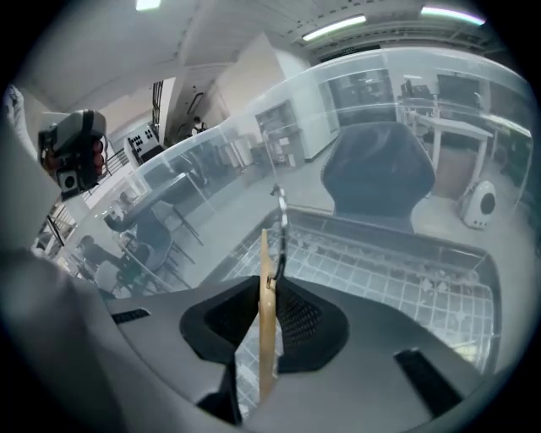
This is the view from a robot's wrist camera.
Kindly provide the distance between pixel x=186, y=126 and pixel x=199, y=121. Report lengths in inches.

35.6 in

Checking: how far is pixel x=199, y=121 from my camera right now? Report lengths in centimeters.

350.0 cm

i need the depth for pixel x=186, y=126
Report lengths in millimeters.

3822 mm

